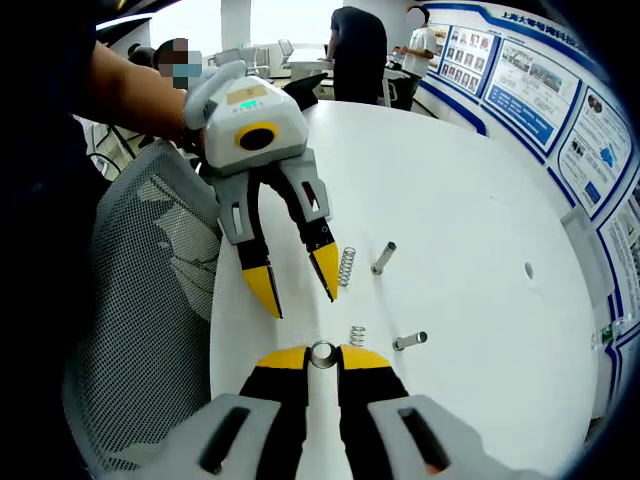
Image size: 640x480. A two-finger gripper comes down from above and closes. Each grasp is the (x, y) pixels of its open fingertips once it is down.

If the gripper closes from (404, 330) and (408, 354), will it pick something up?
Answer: Yes

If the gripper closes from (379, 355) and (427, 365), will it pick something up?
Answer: No

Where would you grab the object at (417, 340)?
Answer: [[384, 336], [430, 347]]

